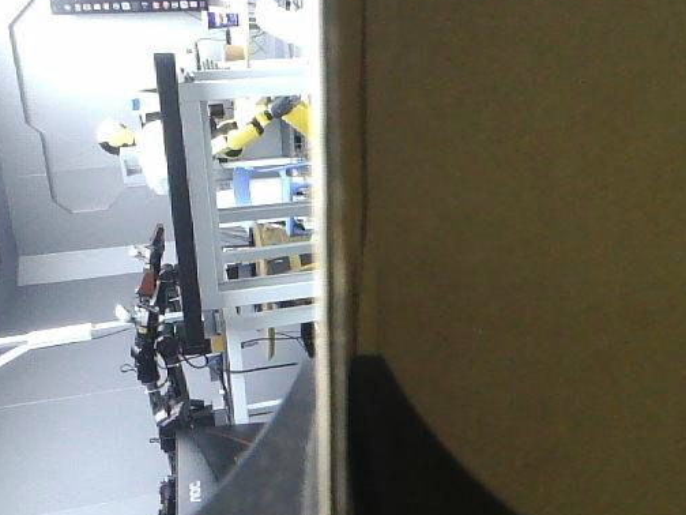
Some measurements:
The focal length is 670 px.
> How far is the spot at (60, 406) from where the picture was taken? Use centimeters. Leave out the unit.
404.6
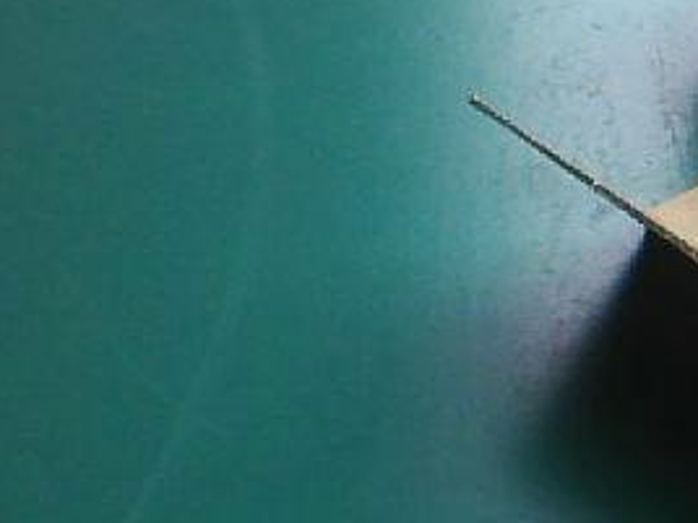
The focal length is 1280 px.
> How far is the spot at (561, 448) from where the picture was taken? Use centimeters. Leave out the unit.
35.3
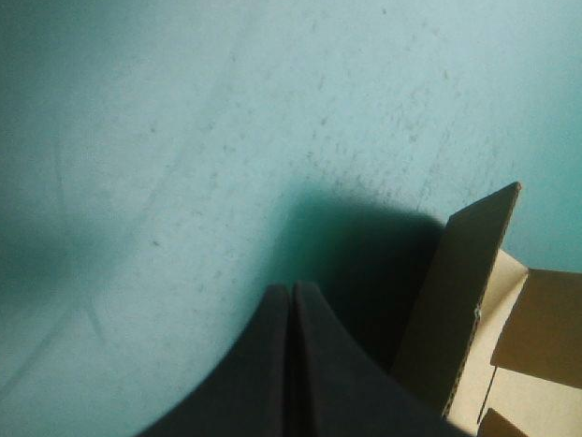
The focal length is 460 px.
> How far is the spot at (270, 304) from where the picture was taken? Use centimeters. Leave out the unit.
10.4
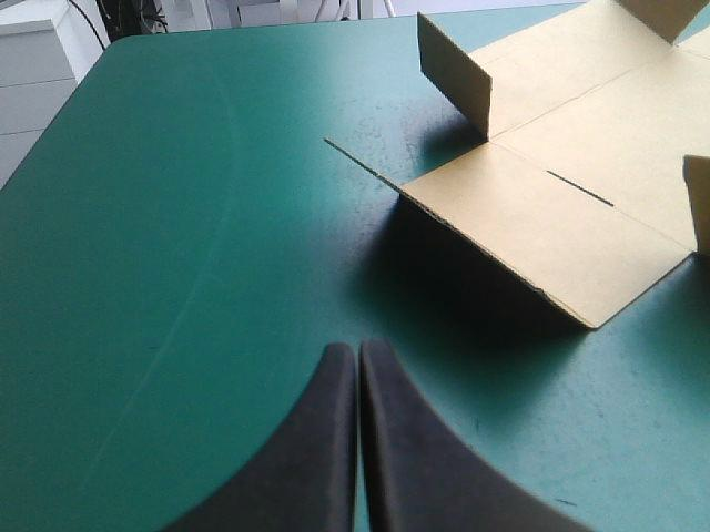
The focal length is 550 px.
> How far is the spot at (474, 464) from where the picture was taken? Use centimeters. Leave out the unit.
7.2
